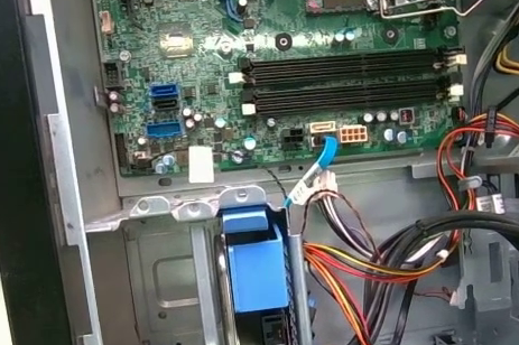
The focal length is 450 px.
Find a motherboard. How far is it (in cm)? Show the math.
Location: (250, 52)
Edge pixels: (103, 61), (458, 35)
Apparent span = √((458 - 103)² + (61 - 35)²) = 356 px
True span ≈ 25.2 cm
Depth = focal length · true span / apparent span = 450 · 25.2 / 356 = 31.9 cm
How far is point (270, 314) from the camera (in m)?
0.18
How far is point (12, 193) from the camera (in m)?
0.15
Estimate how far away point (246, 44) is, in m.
0.31
